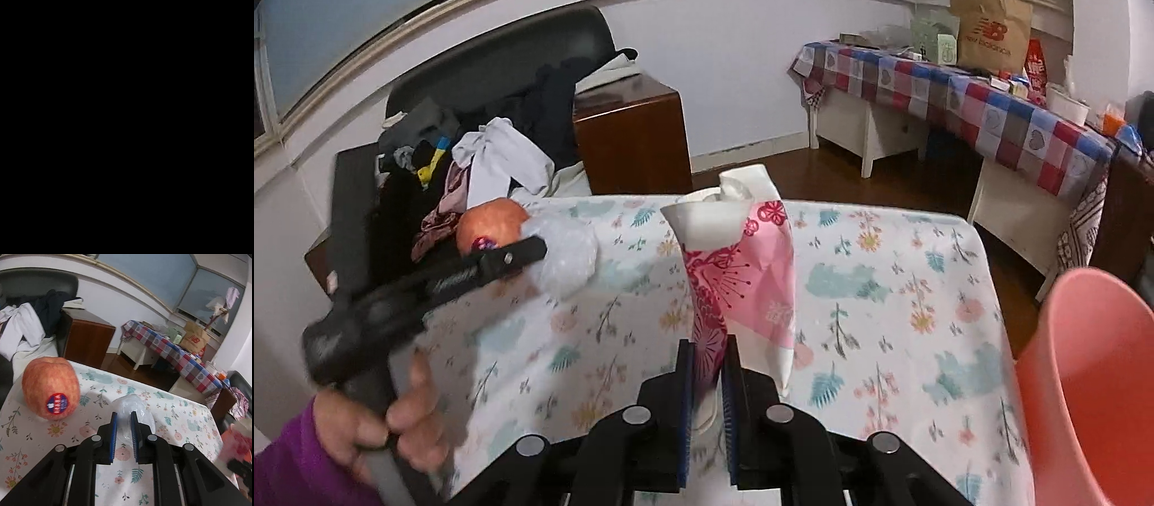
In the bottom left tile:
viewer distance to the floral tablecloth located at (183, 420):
0.254 metres.
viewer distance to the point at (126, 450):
0.145 metres.
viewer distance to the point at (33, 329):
0.319 metres.
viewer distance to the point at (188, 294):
1.455 metres.
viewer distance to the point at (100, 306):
1.037 metres.
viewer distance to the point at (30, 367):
0.097 metres.
